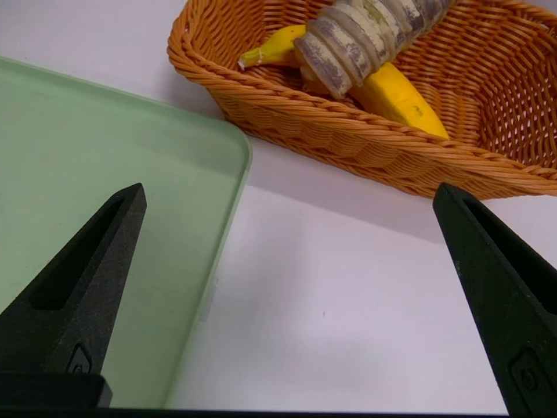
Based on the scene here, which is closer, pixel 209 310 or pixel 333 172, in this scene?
pixel 209 310

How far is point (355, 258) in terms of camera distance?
0.286 metres

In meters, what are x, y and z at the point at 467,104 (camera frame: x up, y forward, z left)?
(0.099, 0.368, -0.179)

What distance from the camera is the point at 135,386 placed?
0.216 metres

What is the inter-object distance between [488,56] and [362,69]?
5.70 inches

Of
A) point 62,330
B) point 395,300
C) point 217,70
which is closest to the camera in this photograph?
point 62,330

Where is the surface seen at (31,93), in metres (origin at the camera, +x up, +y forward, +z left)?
(0.097, 0.302, 0.208)

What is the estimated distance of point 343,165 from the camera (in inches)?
12.43

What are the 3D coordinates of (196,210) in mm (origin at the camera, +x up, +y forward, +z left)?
(-1, 279, 61)

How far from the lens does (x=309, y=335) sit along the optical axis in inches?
9.93

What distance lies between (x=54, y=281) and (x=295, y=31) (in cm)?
30.9

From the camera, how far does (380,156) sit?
0.894ft

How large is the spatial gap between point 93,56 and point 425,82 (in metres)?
0.316

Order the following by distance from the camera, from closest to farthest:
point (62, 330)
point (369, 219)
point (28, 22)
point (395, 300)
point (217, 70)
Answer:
point (62, 330)
point (217, 70)
point (395, 300)
point (369, 219)
point (28, 22)

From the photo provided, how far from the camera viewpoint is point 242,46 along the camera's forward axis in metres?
0.339

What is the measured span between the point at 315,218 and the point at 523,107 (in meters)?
0.202

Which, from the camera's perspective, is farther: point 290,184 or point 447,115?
point 447,115

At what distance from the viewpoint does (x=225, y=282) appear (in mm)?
259

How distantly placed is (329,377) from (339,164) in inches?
6.44

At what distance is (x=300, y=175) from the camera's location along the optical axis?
1.027 feet

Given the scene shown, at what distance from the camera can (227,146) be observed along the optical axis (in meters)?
0.310

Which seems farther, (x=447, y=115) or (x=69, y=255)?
(x=447, y=115)

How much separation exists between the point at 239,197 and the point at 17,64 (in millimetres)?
223
